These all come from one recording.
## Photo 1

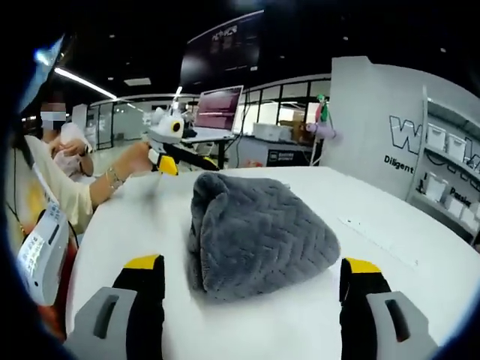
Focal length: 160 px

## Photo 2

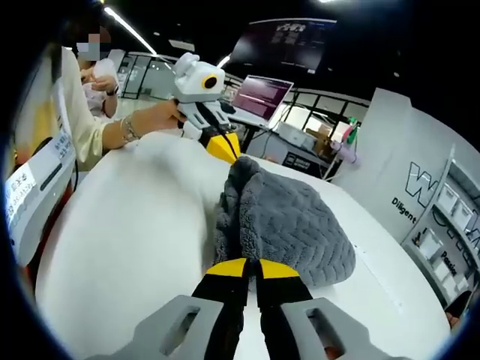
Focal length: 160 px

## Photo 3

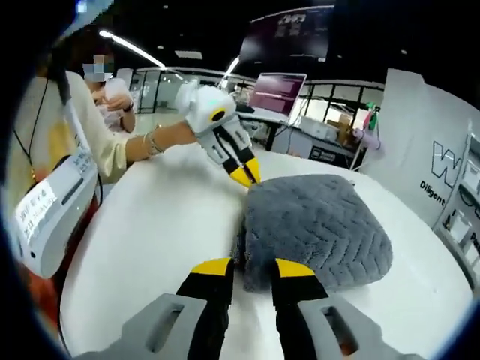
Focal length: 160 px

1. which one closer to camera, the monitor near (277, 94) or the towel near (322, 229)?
towel
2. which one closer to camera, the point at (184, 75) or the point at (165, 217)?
point at (165, 217)
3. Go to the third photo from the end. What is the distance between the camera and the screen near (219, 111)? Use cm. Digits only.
73
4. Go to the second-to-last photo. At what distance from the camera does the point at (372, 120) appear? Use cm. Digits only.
192
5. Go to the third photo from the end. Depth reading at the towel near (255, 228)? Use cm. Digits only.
19
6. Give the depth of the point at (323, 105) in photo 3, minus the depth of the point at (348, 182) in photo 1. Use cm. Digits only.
319
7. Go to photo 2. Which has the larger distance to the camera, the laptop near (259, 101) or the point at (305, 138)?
point at (305, 138)
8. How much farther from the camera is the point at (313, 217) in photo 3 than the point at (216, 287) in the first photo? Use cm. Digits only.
4
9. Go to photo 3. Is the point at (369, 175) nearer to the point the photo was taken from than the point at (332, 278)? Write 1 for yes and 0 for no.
0
